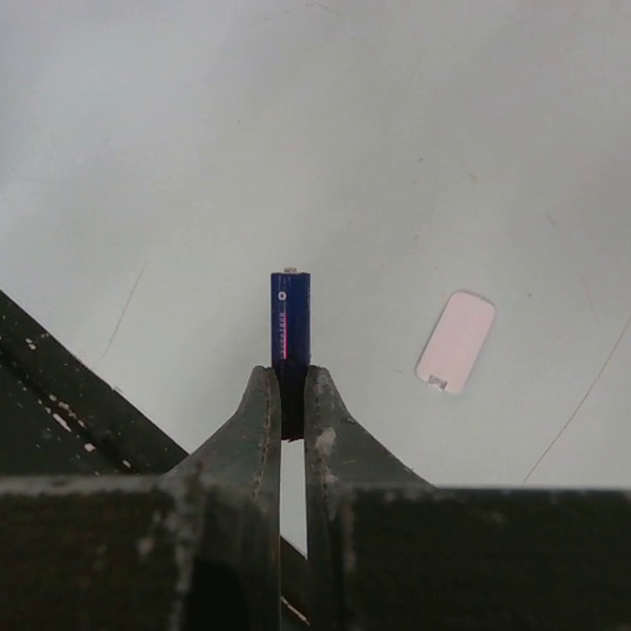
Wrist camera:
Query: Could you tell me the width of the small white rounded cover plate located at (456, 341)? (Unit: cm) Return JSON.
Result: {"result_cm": 2.8}
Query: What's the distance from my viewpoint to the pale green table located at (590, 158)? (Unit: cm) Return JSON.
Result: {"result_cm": 35.5}
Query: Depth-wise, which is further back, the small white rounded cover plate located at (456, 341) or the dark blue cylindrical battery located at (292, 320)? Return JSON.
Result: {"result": "small white rounded cover plate"}
